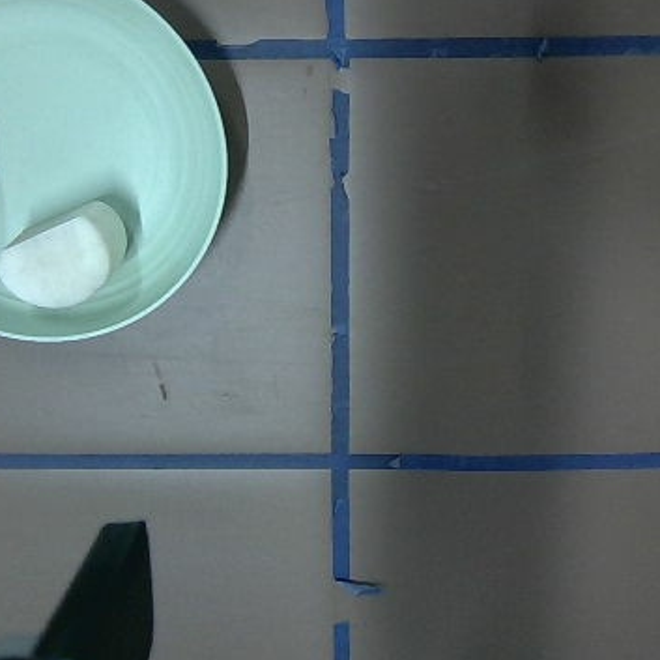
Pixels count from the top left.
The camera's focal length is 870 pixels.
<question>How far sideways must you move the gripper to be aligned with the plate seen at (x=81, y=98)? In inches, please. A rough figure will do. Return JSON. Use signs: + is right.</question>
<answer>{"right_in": -6}</answer>
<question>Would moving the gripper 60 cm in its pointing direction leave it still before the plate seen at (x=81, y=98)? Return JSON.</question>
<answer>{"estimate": false}</answer>
